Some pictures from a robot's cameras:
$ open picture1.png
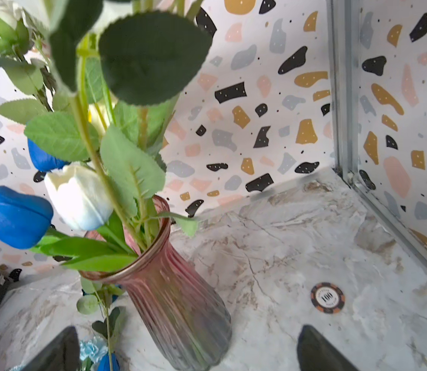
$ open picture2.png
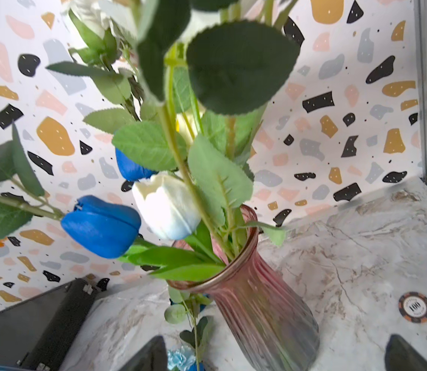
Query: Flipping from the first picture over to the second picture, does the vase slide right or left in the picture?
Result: Right.
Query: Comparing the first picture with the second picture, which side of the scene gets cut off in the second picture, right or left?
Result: Right.
